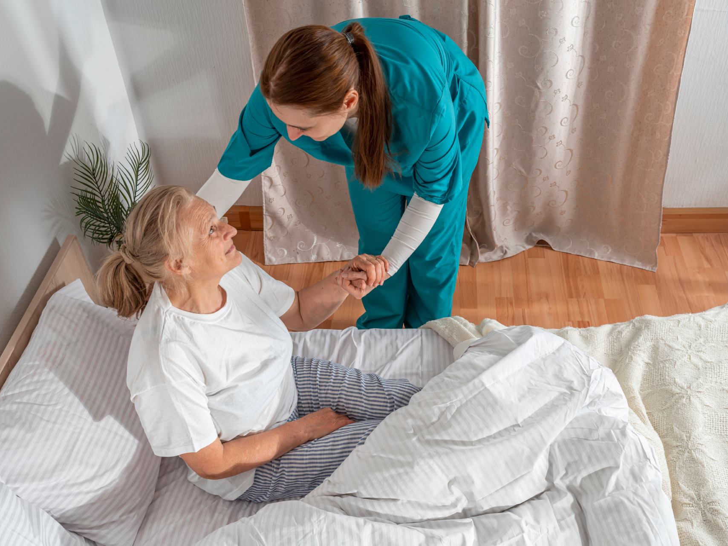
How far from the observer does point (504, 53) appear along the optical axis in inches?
87.8

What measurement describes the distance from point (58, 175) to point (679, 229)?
2.38 meters

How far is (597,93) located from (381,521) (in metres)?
1.81

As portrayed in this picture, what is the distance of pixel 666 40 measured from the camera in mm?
2122

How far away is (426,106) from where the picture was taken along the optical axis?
1.42 meters

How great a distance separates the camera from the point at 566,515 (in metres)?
1.14

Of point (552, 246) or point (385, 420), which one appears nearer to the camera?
point (385, 420)

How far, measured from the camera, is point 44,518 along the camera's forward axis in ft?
3.89

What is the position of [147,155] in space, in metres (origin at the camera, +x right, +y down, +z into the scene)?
(-0.74, -0.40, 2.15)

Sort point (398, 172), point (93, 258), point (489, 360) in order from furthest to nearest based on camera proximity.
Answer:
point (93, 258) → point (398, 172) → point (489, 360)

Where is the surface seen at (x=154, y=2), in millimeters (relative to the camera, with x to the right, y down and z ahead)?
(-719, -928, 2156)

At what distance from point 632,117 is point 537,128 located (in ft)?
1.13

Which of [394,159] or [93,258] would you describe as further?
[93,258]

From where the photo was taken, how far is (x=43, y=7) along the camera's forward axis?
5.64 ft

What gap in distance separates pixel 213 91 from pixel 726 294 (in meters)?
2.11

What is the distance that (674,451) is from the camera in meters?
1.31

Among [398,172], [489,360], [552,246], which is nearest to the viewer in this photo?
[489,360]

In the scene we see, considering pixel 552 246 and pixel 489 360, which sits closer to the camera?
pixel 489 360

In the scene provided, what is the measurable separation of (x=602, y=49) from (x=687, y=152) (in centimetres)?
59

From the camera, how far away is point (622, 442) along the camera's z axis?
119 centimetres

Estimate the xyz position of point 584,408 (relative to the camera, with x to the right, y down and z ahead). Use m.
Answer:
(0.45, 0.28, 1.28)

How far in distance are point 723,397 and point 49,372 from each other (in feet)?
4.79

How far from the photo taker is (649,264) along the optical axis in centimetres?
252
